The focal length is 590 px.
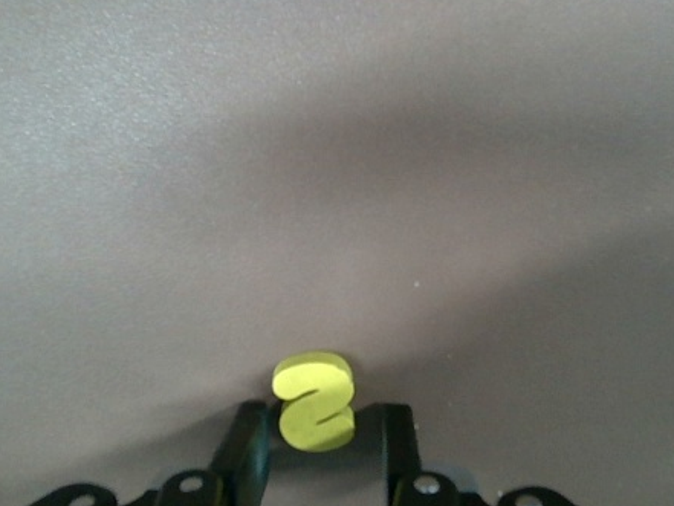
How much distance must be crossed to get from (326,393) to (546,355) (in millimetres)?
60

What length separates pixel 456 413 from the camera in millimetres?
161

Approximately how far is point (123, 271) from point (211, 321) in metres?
0.03

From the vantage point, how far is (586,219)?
14.9cm

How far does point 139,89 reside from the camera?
14.3cm

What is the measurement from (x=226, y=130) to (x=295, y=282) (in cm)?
4.2

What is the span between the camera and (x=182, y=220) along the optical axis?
0.494 feet

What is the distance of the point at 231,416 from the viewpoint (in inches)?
6.38

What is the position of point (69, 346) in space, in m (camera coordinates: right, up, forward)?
(-0.070, -0.024, 0.158)

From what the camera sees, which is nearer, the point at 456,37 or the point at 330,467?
the point at 456,37

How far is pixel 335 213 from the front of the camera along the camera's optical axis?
0.15 meters

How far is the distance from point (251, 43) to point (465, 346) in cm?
9.4

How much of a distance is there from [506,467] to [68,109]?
148 mm

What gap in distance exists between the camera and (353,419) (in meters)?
0.16

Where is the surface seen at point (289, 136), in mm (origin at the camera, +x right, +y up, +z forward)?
(-12, 29, 145)

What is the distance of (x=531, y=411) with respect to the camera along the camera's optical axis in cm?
16.1

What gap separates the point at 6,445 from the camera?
16.5 centimetres

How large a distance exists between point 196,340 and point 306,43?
0.264 ft

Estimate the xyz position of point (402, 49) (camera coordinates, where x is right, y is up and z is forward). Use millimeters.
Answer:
(16, 49, 140)

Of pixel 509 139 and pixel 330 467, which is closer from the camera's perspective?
pixel 509 139
